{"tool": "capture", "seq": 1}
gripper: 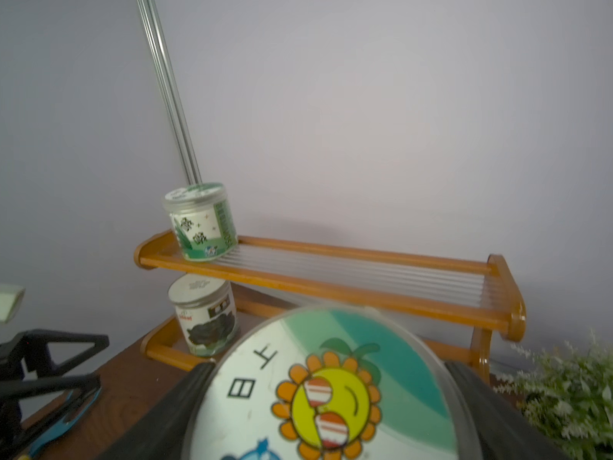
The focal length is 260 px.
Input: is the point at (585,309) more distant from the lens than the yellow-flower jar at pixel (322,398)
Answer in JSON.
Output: {"answer": true}
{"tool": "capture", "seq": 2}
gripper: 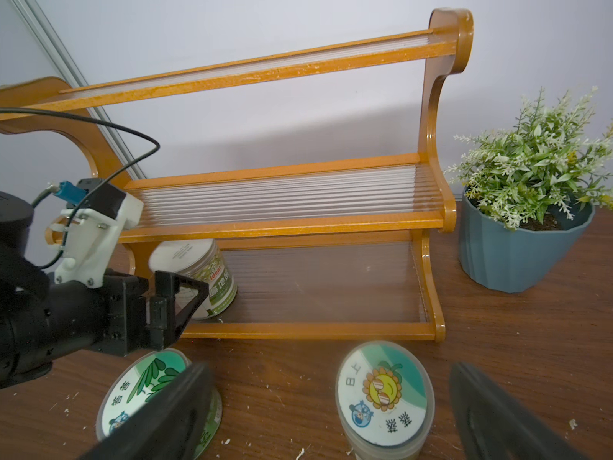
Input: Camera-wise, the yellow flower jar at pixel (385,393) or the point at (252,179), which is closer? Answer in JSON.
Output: {"answer": "yellow flower jar at pixel (385,393)"}
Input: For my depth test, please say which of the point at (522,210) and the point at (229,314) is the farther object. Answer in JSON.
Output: {"answer": "point at (229,314)"}
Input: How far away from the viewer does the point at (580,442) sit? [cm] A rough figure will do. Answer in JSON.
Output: {"answer_cm": 23}
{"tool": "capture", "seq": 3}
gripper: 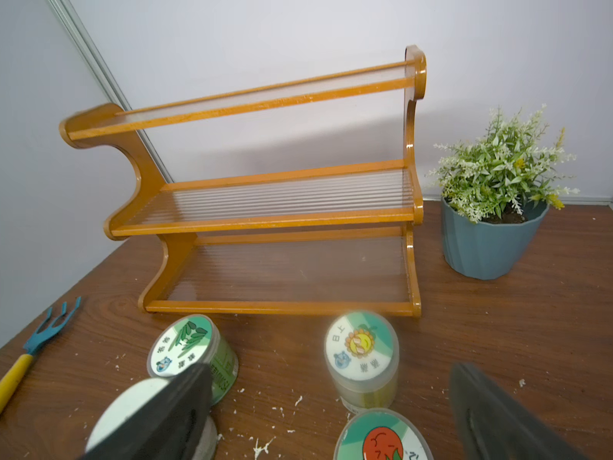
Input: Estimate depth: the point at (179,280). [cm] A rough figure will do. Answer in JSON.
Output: {"answer_cm": 56}
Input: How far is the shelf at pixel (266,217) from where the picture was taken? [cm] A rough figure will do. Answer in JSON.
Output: {"answer_cm": 37}
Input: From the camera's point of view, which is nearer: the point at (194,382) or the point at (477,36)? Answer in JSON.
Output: {"answer": "point at (194,382)"}
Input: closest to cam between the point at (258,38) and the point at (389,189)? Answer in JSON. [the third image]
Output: {"answer": "point at (389,189)"}
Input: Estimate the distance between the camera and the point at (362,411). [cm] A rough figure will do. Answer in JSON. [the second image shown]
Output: {"answer_cm": 22}
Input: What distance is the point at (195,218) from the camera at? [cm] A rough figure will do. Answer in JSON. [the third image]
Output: {"answer_cm": 41}
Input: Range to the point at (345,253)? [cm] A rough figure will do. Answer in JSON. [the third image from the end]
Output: {"answer_cm": 37}
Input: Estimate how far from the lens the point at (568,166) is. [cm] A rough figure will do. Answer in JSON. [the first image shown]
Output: {"answer_cm": 34}
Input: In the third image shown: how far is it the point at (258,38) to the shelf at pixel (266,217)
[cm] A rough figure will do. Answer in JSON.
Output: {"answer_cm": 38}
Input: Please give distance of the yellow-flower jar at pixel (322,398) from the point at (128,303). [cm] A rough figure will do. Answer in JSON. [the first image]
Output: {"answer_cm": 81}
